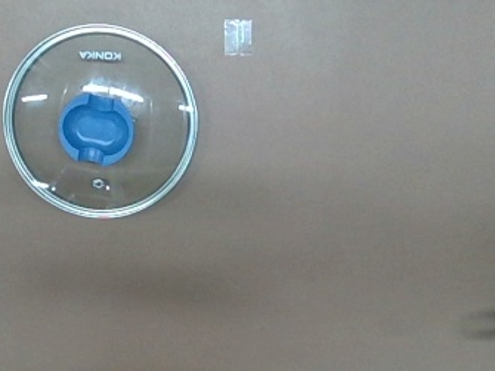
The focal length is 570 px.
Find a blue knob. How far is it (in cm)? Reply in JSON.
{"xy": [98, 130], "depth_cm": 46.7}
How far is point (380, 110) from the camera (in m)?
0.52
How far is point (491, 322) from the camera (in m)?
0.57
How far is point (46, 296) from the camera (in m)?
0.55
